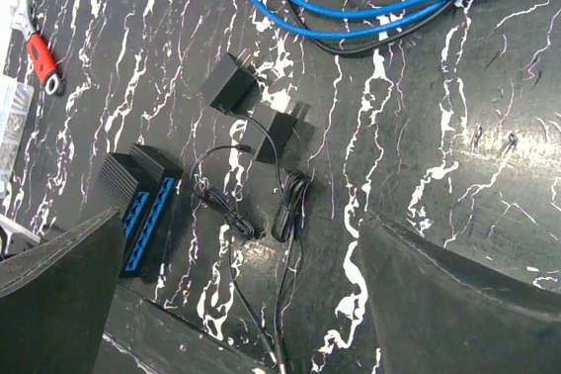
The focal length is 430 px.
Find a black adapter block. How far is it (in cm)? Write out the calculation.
Position in the image: (228, 81)
Endpoints: (208, 105), (239, 66)
Apparent span = √((239 − 208)² + (105 − 66)²) = 50 px
Physical span ≈ 4.8 cm
Distance = focal length × physical span / apparent span = 430 × 4.8 / 50 = 41.3 cm
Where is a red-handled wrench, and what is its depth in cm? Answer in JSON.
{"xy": [51, 79], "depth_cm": 65.5}
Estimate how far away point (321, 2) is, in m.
0.398
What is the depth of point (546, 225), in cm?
27.6
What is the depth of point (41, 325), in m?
0.088
